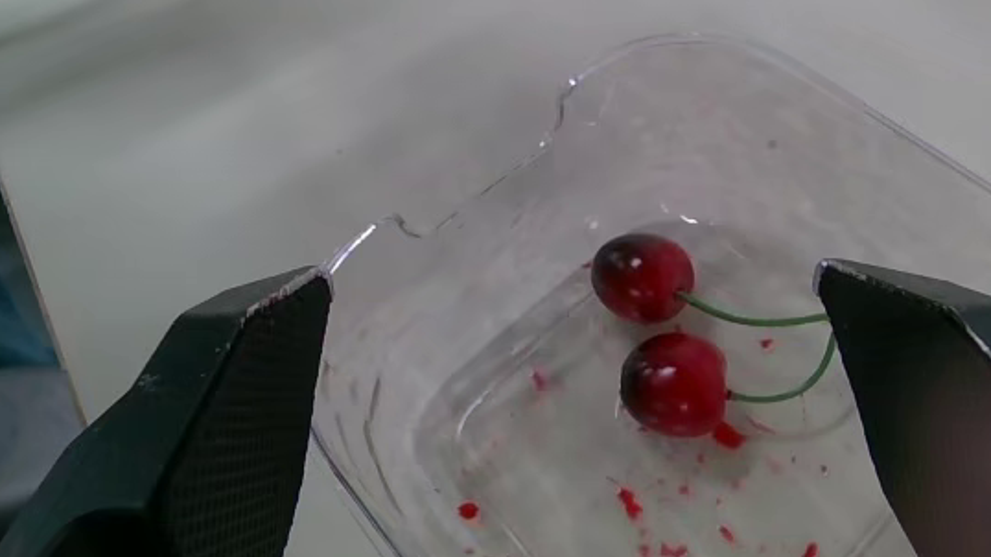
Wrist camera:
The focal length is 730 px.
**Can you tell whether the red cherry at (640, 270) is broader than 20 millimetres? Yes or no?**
Yes

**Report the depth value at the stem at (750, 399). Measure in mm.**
204

